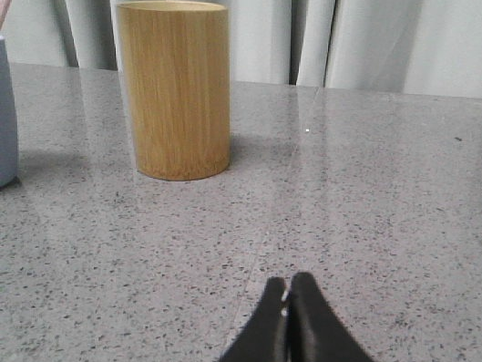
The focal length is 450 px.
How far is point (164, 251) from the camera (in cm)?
27.2
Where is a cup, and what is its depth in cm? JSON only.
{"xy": [175, 41], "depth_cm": 31.1}
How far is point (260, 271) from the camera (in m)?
0.26
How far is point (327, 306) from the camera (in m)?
0.10
